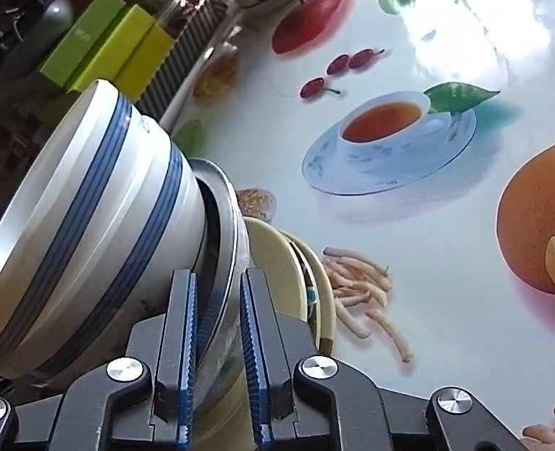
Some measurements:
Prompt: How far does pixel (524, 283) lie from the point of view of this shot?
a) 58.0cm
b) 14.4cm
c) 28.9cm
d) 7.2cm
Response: b) 14.4cm

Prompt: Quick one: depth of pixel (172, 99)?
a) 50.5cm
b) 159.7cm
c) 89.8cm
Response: a) 50.5cm

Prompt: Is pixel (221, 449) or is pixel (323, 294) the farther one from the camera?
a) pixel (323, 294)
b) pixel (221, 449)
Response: a) pixel (323, 294)

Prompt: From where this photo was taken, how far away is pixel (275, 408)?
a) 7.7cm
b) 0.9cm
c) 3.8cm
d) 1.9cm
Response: a) 7.7cm

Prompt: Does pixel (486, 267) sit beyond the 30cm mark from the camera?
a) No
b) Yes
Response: a) No

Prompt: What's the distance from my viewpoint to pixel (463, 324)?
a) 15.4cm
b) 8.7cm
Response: a) 15.4cm

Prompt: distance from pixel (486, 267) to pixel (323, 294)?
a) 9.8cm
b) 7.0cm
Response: b) 7.0cm

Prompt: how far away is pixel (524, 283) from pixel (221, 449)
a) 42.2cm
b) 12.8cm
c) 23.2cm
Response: b) 12.8cm

